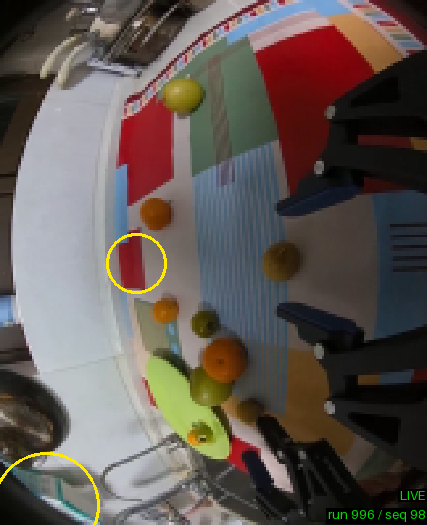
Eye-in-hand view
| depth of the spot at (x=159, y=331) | 30 centimeters |
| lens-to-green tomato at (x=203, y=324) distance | 19 centimeters |
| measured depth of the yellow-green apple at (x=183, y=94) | 17 centimeters |
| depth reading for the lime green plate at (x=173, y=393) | 30 centimeters |
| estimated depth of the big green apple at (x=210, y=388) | 17 centimeters |
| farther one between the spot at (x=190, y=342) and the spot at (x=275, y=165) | The spot at (x=190, y=342) |
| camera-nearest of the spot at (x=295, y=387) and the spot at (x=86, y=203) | The spot at (x=295, y=387) |
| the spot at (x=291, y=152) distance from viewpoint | 13 centimeters |
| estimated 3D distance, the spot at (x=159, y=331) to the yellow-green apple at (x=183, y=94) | 34 centimeters |
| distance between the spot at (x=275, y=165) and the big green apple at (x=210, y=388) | 21 centimeters |
